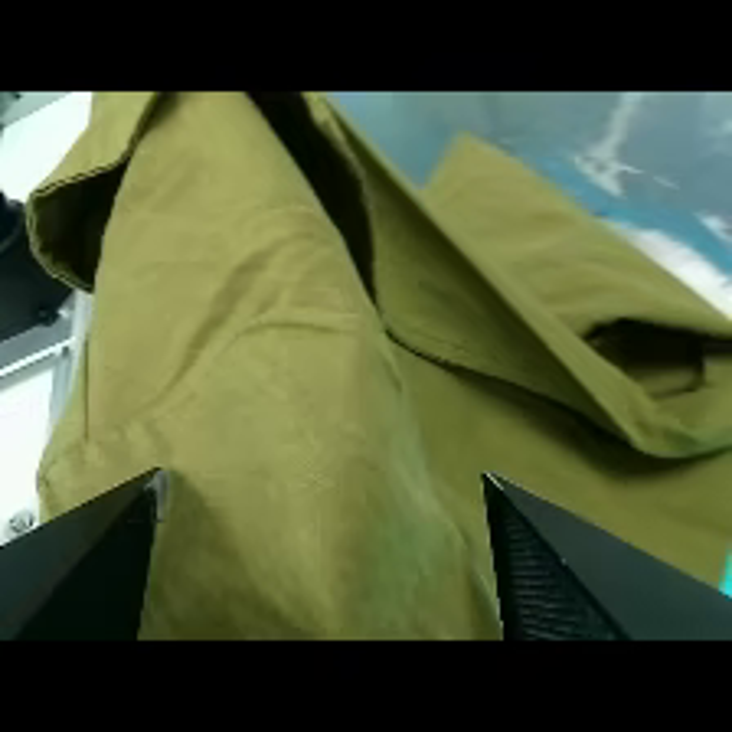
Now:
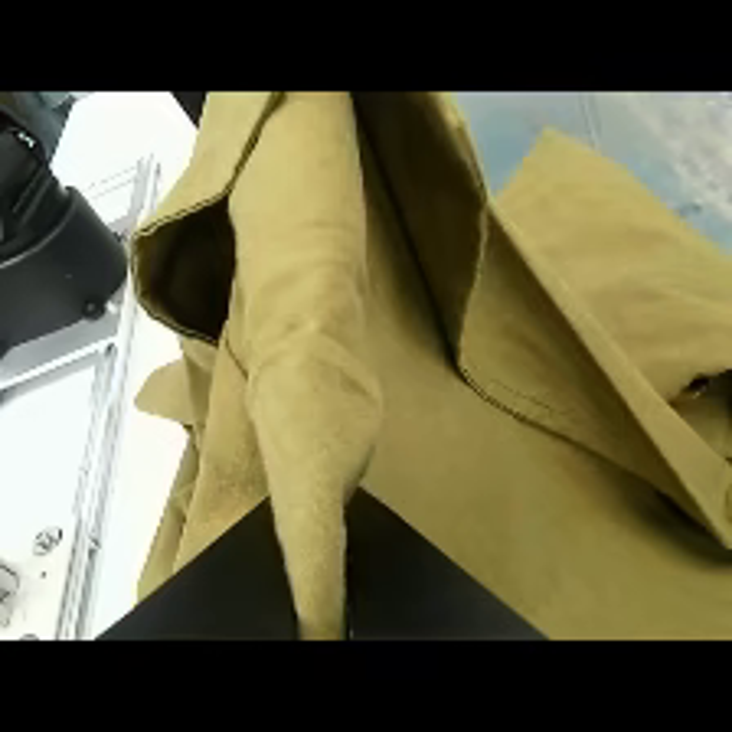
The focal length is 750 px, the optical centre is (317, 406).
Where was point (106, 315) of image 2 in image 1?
[58, 320]
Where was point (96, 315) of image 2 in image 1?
[48, 321]
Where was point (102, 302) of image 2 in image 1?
[54, 308]
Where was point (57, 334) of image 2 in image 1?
[10, 341]
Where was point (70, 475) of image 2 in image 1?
[36, 469]
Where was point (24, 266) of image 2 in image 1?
out of view
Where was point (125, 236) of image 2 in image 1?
hidden
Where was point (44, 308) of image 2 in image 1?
out of view
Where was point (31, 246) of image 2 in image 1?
out of view
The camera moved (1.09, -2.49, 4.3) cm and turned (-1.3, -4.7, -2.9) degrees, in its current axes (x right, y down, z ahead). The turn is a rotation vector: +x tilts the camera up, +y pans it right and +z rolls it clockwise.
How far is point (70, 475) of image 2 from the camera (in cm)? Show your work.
Same point in image 1: (36, 469)
Lens distortion: small
Corrected for the turn = (36, 469) rotated by (1.3, 4.7, 2.9) degrees = (102, 438)
Shift in y = 438 - 475 = -37 px
Pixels from centre = 438 - 406 = 32 px
Depth = (focal length * move down - pixels from centre * move ahead) / shift = (750 * (-2.49) - 32 * 4.3) / (-37) = (-1867.5 - 137.6) / (-37) = -2005.1 / (-37) = 54.2 cm
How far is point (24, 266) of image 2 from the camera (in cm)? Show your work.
Same point in image 1: out of view, so can't triangulate
Depth: about 61.6 cm
